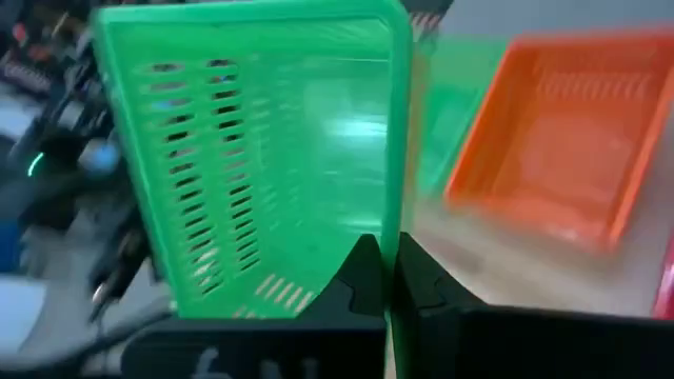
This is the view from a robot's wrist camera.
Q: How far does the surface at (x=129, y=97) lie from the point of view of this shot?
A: The surface at (x=129, y=97) appears at a camera distance of 12.5cm.
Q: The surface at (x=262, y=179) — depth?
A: In this image, the depth of the surface at (x=262, y=179) is roughly 17.3cm.
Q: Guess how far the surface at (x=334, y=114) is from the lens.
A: The scene depth at the surface at (x=334, y=114) is 15.3cm.
